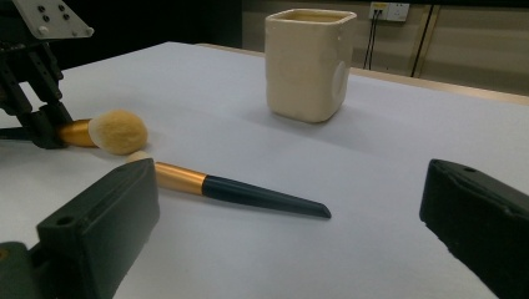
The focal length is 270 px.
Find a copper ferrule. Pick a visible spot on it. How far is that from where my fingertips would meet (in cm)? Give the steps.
Where the fingertips would meet: at (285, 164), depth ~ 11.2 cm
Copper ferrule: at (179, 178), depth ~ 21.5 cm
Ahead = object depth - fingertip depth = 21.5 - 11.2 = 10.3 cm
Right of the fingertips ~ -7.6 cm
Down from the fingertips ~ 1.7 cm
Straight-line distance = sqrt(ahead**2 + right**2 + down**2) = sqrt(10.3**2 + (-7.6)**2 + 1.7**2) = 12.9 cm
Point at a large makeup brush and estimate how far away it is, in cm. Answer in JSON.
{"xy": [115, 131], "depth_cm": 25.0}
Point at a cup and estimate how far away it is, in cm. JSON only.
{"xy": [310, 34], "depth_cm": 25.4}
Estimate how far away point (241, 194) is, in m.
0.20
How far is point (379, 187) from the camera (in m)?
0.22
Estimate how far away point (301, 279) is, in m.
0.16
